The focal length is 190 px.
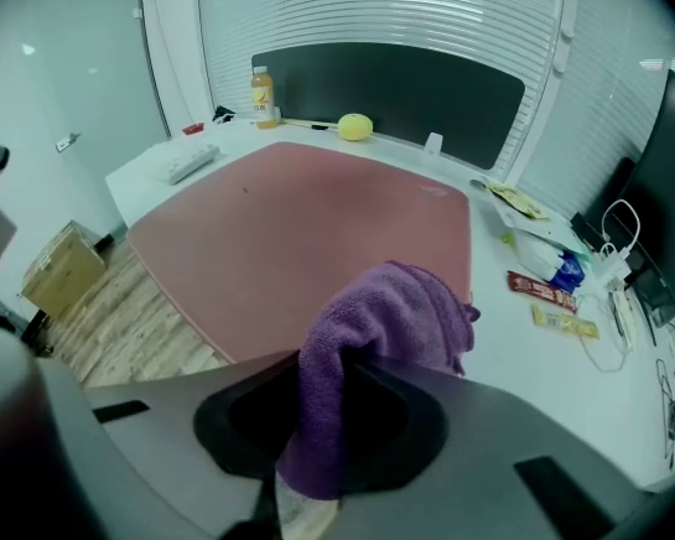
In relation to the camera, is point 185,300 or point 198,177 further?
point 198,177

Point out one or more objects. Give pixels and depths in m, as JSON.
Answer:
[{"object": "cloth", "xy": [389, 327], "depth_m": 0.097}]

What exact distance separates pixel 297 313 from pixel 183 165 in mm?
384

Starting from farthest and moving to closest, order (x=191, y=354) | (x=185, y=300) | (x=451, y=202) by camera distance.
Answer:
(x=451, y=202)
(x=185, y=300)
(x=191, y=354)

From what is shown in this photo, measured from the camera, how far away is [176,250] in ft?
0.57

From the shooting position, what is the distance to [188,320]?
0.13 meters

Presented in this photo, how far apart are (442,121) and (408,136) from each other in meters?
0.10

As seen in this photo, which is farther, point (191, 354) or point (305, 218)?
point (305, 218)

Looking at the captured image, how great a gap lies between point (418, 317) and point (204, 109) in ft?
8.13

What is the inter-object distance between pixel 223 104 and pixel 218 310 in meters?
1.00

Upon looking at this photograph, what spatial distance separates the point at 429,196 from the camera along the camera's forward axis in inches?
10.71

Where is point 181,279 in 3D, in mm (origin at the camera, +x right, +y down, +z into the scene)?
(-156, 11, 154)

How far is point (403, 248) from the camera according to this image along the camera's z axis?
0.20m

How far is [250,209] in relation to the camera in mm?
222

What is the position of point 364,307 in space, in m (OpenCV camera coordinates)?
(0.015, 0.020, 0.100)

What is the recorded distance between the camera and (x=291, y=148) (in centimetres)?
36.9

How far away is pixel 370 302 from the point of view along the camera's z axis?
0.329ft

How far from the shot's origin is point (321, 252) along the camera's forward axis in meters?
0.19
